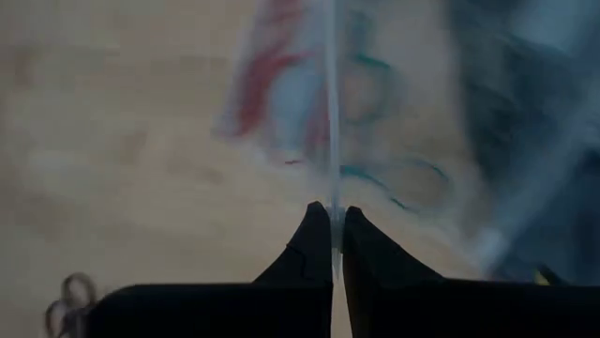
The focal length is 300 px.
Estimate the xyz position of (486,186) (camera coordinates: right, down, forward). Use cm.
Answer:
(9.0, 0.8, 14.8)

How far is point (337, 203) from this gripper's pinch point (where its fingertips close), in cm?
7.9

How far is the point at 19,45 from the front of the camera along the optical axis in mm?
259

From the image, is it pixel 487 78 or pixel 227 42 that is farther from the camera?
pixel 227 42

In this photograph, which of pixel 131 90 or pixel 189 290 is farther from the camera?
pixel 131 90

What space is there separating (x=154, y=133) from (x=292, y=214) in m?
0.121

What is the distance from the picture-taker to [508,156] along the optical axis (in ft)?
0.466

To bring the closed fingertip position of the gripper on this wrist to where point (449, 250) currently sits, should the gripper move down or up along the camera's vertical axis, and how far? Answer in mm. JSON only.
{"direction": "down", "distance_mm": 26}

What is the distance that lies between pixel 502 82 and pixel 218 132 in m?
0.165

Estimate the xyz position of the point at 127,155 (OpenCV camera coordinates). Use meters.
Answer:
(-0.137, -0.012, 0.237)

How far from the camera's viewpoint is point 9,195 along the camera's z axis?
0.286m

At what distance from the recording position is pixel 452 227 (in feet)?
0.528

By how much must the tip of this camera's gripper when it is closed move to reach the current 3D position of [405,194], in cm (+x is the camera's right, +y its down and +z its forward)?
(4.7, -0.5, 5.9)

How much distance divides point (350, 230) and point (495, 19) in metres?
0.120

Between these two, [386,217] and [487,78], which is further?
[386,217]

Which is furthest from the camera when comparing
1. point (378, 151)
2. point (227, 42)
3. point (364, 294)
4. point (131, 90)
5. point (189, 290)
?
point (131, 90)

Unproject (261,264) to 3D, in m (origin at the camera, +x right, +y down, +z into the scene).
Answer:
(-0.029, 0.065, 0.211)

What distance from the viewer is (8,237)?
29.3 cm

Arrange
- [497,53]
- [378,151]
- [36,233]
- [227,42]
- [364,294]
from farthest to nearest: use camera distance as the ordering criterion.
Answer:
[36,233] → [227,42] → [378,151] → [497,53] → [364,294]

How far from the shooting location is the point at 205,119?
211 mm

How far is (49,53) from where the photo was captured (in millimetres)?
249

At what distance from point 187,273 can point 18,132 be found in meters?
0.207

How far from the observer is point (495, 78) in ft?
0.449

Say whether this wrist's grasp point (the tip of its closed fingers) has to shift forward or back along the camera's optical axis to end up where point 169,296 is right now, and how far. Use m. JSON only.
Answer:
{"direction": "back", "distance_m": 0.075}

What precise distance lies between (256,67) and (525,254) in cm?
17.9

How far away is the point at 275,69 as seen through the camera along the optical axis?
0.185 meters

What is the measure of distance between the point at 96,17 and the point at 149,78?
0.068m
